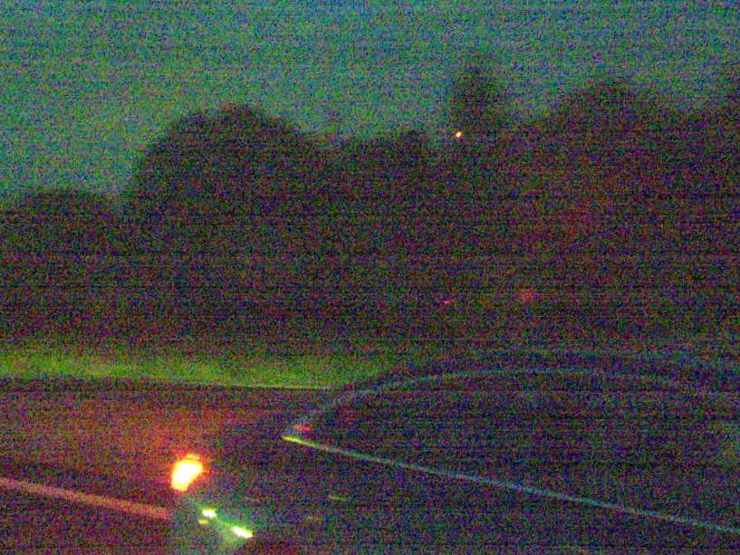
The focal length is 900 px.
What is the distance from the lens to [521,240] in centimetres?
3551

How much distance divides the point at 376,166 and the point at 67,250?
23068 mm

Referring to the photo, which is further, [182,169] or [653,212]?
[182,169]

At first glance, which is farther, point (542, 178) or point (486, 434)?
point (542, 178)

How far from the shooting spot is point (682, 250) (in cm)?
3001

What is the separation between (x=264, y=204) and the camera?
5161 centimetres

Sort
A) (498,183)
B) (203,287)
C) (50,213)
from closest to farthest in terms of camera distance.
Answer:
(498,183), (203,287), (50,213)

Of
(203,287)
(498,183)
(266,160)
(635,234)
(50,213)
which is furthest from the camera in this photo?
(50,213)

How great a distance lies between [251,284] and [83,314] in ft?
59.6

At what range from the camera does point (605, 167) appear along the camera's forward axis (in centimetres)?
3501

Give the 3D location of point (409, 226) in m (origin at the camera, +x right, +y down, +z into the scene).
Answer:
(1.77, -2.17, 40.24)

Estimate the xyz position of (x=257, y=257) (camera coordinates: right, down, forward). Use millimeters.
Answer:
(-5550, -931, 44891)

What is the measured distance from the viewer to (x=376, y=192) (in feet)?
154

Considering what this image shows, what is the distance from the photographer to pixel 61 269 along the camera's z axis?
58.1m

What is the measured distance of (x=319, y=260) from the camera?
42941 millimetres

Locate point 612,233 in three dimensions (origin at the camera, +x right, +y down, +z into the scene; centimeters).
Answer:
(840, -146, 3137)

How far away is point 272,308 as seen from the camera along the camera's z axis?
42802mm

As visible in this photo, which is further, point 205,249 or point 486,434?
point 205,249

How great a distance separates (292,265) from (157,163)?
67.4 feet

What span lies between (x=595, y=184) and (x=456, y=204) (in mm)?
5643

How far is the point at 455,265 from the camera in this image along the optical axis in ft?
118

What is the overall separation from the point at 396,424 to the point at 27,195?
6013cm

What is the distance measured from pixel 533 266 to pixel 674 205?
5421mm
